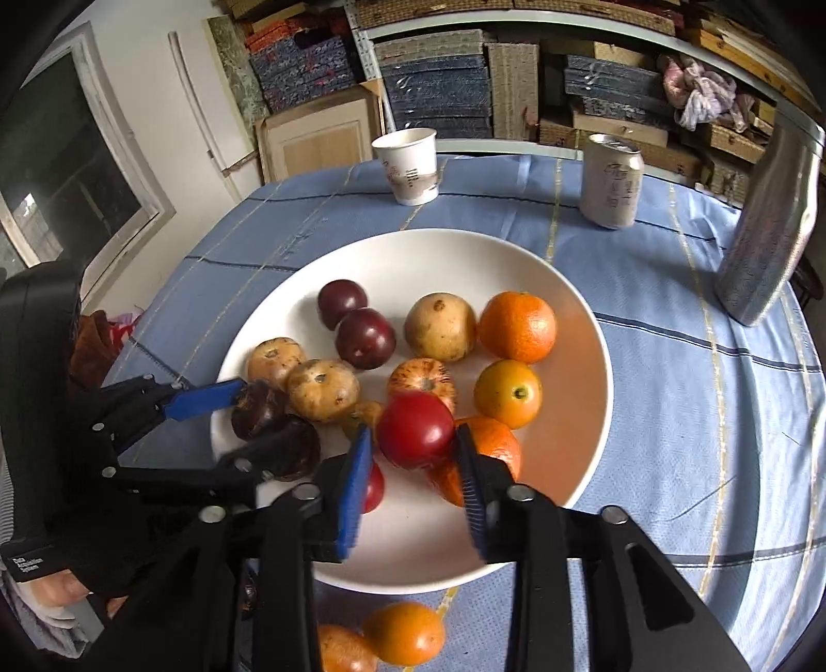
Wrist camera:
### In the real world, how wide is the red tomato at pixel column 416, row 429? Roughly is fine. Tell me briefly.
3 centimetres or so.

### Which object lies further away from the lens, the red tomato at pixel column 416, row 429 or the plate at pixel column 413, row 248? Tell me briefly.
That would be the plate.

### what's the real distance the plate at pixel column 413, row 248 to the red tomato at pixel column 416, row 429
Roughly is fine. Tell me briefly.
It comes to 18 centimetres.

